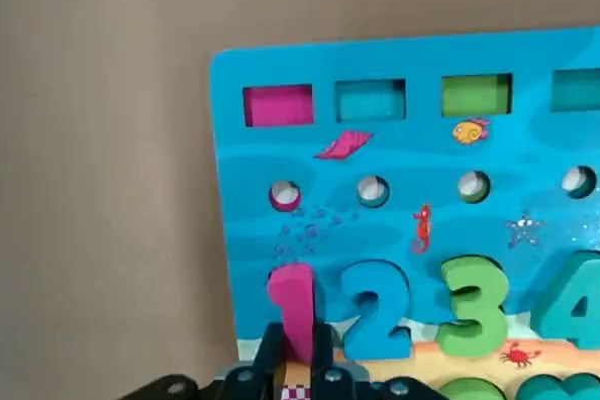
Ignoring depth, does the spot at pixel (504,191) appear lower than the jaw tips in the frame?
no

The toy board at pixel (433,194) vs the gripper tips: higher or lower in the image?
higher

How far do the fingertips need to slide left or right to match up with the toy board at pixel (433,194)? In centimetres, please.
right by 5.0 cm

